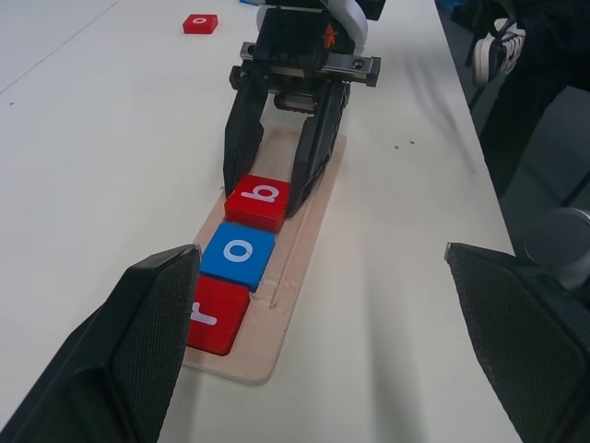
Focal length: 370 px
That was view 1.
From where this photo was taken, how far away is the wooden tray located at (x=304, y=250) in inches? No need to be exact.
~7 inches.
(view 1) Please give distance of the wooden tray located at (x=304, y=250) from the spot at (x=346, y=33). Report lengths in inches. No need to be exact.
~5 inches.
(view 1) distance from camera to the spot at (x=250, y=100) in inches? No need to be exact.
~8 inches.
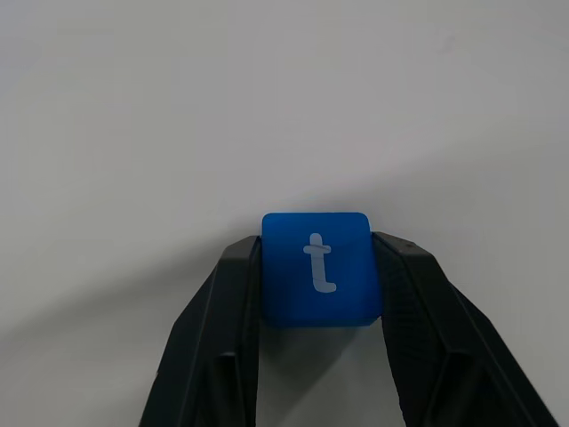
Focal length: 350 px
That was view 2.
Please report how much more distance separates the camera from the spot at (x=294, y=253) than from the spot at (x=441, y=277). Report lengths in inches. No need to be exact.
~1 inch.
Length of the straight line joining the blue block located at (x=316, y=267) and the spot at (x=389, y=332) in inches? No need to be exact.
~1 inch.
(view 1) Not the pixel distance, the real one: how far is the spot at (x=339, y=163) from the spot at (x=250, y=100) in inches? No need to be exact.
~3 inches.
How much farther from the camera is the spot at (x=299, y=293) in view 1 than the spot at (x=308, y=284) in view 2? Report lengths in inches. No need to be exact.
3 inches.
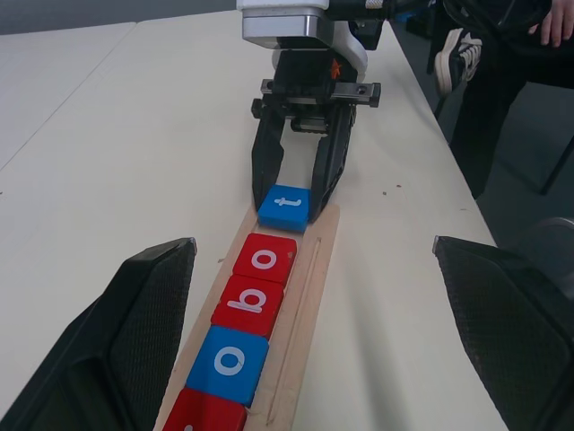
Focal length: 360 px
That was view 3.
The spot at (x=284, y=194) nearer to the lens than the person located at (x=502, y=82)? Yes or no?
Yes.
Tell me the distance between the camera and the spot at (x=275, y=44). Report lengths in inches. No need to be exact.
~8 inches.
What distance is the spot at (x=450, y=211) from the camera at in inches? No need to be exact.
~9 inches.
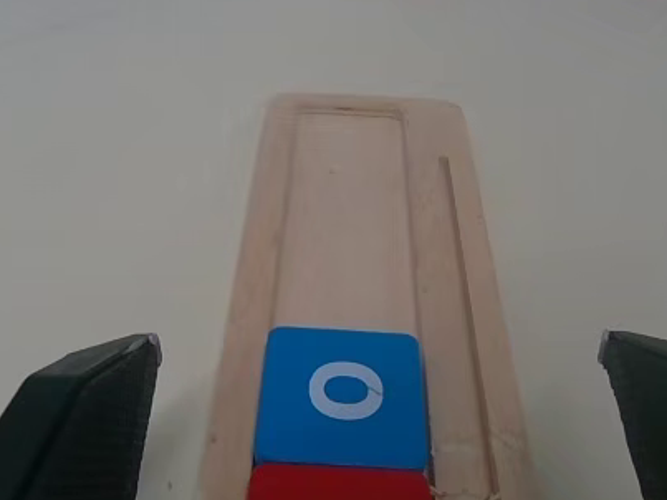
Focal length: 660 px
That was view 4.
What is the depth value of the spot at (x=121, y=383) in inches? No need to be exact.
~3 inches.
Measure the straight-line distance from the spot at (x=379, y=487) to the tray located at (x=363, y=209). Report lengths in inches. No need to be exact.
~3 inches.
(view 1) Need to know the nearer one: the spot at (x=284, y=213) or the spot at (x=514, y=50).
The spot at (x=284, y=213).
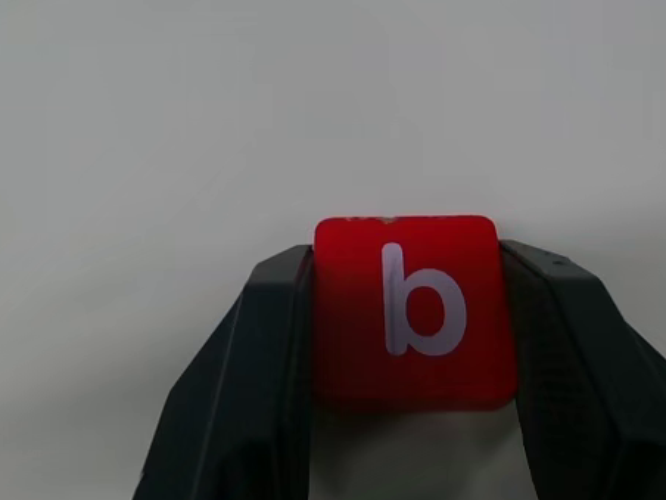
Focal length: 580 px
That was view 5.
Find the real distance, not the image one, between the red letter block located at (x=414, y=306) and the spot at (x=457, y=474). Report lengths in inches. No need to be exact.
~1 inch.
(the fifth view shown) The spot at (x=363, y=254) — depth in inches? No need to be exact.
~4 inches.
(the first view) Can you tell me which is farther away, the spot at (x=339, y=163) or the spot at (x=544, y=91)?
The spot at (x=544, y=91).
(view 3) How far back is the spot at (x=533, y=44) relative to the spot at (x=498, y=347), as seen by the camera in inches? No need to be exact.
~31 inches.
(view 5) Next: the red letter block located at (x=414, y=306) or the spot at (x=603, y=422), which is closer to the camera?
The spot at (x=603, y=422).
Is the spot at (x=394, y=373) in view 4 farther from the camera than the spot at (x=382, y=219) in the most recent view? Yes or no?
Yes.
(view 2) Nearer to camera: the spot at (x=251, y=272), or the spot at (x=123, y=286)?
The spot at (x=251, y=272).
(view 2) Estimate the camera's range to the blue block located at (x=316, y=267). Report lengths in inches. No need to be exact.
~4 inches.
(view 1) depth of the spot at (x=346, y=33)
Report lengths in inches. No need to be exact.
~8 inches.
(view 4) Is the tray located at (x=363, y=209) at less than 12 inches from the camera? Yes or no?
Yes.
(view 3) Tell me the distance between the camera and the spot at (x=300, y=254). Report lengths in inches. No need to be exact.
~8 inches.
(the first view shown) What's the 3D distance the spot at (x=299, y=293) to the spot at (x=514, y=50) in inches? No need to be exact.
~36 inches.
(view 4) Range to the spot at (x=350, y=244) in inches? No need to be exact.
~6 inches.
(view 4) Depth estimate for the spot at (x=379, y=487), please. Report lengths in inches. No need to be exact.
~4 inches.
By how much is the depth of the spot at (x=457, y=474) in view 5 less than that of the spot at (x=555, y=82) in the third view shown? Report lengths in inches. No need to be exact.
32 inches.
